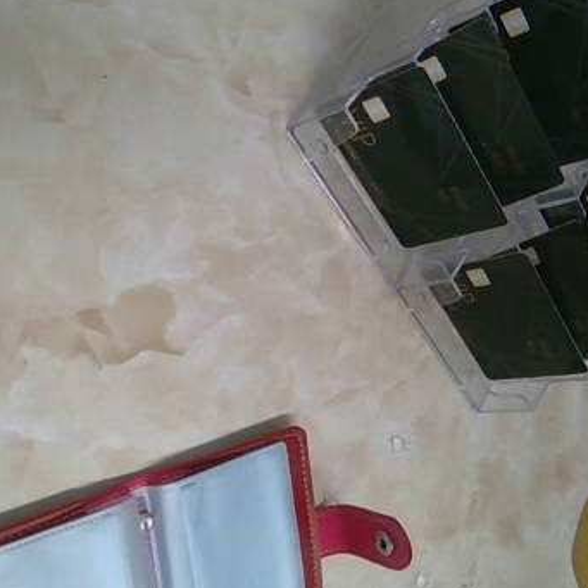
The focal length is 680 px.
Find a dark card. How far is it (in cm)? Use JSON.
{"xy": [507, 319], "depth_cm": 34.4}
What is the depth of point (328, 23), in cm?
31.5
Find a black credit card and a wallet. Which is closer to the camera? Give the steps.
Black credit card: at (407, 154), depth: about 30.0 cm
Wallet: at (181, 573), depth: about 24.7 cm
Compare the depths: 24.7 < 30.0
Closer to the camera: wallet
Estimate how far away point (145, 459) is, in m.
0.245
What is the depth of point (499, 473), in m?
0.387
